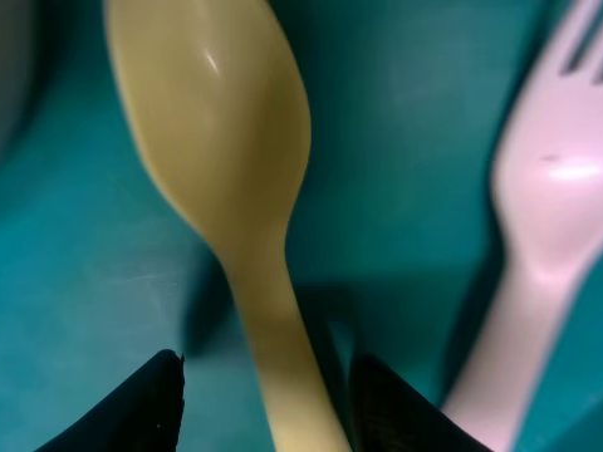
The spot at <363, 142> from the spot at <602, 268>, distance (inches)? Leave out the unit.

2.3

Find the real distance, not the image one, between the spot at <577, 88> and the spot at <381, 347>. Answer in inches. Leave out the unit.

2.5

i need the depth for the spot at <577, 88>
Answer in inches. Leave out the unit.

2.8

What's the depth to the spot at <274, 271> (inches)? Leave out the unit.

3.3

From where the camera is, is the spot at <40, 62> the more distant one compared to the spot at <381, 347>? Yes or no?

No

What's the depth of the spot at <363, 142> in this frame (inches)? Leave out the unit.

3.2

